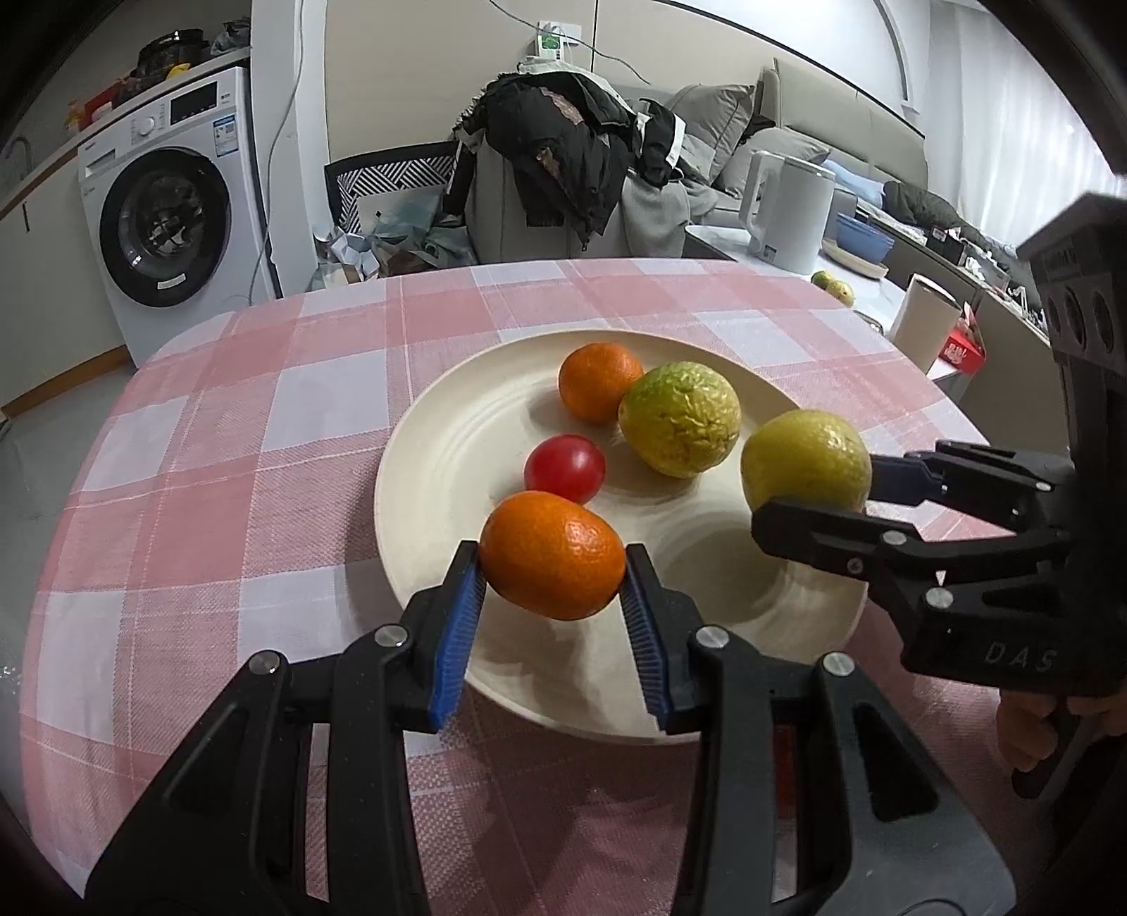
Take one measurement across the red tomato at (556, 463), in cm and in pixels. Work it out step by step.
Real size: about 3.5 cm
Opposite edges: (529, 455), (604, 477)
Size in pixels = sqrt((604 - 529)^2 + (477 - 455)^2) = 78 px
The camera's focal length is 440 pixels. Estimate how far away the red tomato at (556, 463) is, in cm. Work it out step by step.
Distance from the camera = focal length * real size / size in pixels = 440 * 3.5 / 78 = 19.7 cm
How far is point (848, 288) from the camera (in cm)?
67.0
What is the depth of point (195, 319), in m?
1.173
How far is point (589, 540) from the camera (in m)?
0.113
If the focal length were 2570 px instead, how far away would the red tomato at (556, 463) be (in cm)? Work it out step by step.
Distance from the camera = focal length * real size / size in pixels = 2570 * 3.5 / 78 = 115.3 cm
